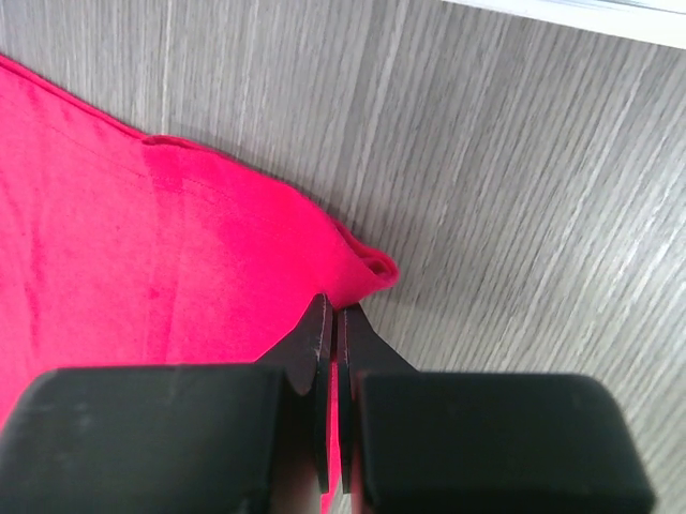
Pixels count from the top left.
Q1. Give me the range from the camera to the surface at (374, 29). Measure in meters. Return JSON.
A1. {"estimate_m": 0.13}

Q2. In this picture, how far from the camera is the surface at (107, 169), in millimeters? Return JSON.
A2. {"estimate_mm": 183}

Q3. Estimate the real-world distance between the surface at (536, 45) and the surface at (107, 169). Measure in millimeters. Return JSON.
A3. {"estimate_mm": 173}

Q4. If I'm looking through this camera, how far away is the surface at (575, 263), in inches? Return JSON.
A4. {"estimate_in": 5}

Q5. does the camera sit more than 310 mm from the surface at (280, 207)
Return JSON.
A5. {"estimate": false}

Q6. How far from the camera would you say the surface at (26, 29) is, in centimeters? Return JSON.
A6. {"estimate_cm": 19}

